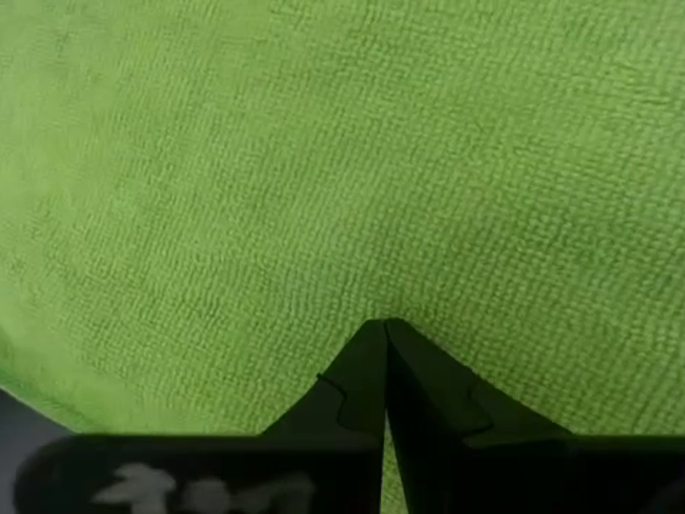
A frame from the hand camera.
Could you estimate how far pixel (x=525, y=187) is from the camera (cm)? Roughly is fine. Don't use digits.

Ten centimetres.

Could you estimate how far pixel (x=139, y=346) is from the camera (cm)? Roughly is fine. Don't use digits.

Thirteen centimetres.

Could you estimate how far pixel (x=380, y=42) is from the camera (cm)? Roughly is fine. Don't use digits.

Eleven centimetres.

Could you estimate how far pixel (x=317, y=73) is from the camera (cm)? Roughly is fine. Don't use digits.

Twelve centimetres.

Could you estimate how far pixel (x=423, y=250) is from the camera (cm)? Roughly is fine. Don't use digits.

Eleven centimetres.

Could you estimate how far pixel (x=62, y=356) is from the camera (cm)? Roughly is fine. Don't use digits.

Fourteen centimetres.

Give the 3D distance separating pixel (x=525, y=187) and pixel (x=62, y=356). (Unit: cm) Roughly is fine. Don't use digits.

Fourteen centimetres.

